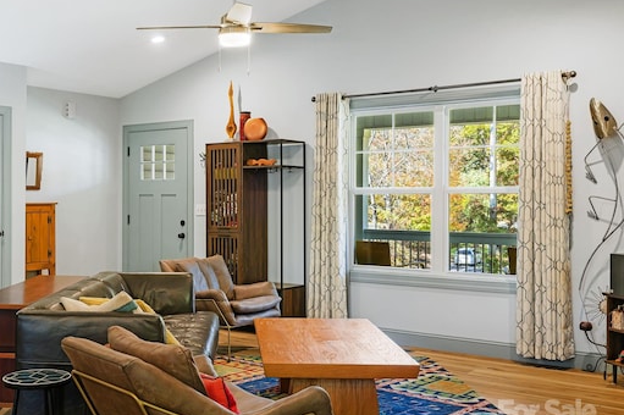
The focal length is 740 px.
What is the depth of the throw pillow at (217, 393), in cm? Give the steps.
Opposite edges: (201, 374), (238, 413)
True span ≈ 21.3 cm
Span in the image = √((238 - 201)² + (413 - 374)²) = 54 px
Distance from the camera = focal length × true span / span in the image = 740 × 21.3 / 54 = 291.9 cm
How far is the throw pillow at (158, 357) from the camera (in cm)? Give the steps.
Opposite edges: (107, 330), (200, 376)
True span ≈ 39.1 cm
Span in the image = √((200 - 107)² + (376 - 330)²) = 104 px
Distance from the camera = focal length × true span / span in the image = 740 × 39.1 / 104 = 278.2 cm
